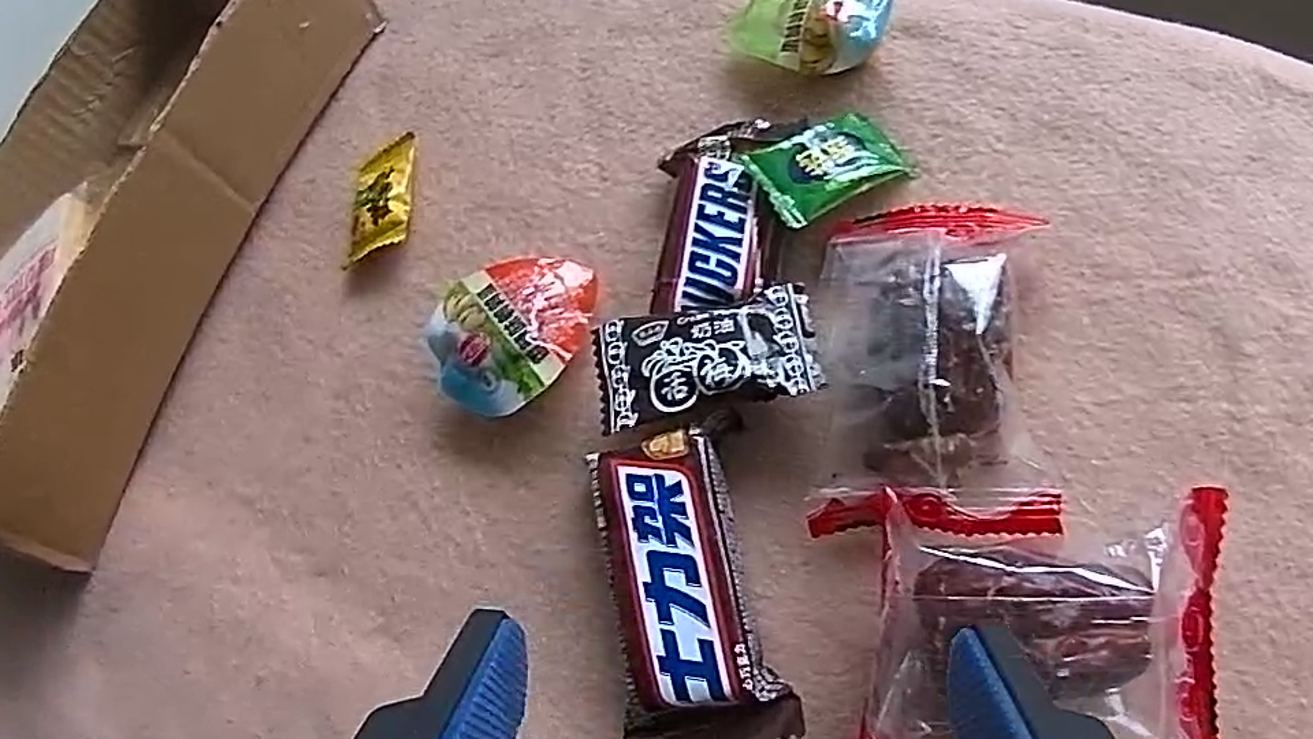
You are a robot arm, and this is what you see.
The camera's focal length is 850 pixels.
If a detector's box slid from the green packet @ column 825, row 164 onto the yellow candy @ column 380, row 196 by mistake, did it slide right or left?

left

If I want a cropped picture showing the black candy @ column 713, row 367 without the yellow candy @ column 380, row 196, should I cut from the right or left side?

left

